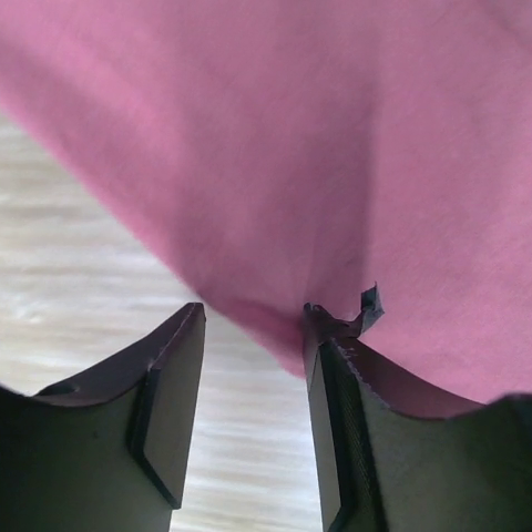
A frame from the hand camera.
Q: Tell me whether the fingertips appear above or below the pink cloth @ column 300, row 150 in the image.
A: Below
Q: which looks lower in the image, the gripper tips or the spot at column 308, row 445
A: The spot at column 308, row 445
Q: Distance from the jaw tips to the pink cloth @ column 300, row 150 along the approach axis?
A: 3.1 cm
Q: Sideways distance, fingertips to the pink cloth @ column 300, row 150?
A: Right: 1.5 cm
